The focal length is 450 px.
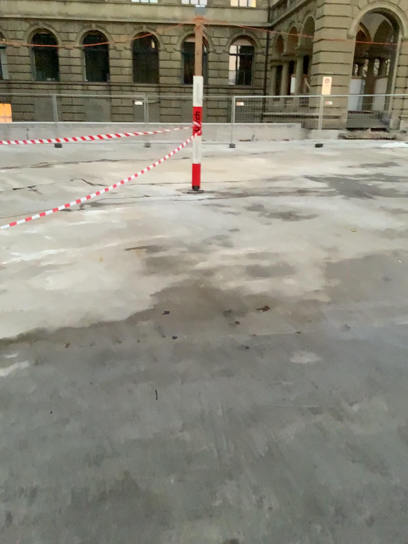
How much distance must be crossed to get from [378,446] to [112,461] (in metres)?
1.20

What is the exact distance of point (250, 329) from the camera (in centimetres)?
317

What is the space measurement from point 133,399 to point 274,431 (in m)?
0.76

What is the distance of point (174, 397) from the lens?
2.44 meters

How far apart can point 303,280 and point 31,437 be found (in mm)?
2667

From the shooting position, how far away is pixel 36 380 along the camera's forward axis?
2592 millimetres

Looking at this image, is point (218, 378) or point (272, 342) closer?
point (218, 378)

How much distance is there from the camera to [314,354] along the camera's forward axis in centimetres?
283

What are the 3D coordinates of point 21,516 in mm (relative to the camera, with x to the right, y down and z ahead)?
(-693, 953, 1717)

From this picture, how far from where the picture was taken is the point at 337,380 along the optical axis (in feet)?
8.38

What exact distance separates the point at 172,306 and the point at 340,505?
2.06 metres

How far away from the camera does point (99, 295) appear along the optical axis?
377 centimetres

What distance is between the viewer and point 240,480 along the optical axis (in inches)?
73.7

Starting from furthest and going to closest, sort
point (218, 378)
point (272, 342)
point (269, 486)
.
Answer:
point (272, 342)
point (218, 378)
point (269, 486)

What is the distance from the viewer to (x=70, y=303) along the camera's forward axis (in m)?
3.61

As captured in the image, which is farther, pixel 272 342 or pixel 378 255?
pixel 378 255

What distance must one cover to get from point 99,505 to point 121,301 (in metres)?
2.01

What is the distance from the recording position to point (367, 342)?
296 cm

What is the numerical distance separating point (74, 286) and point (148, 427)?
6.66 feet

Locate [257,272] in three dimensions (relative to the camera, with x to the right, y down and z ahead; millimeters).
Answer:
(510, 56, 4258)

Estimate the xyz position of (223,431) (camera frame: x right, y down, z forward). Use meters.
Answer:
(0.10, 0.79, 2.17)

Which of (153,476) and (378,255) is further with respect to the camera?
(378,255)

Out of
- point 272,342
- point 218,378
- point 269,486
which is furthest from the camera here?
point 272,342
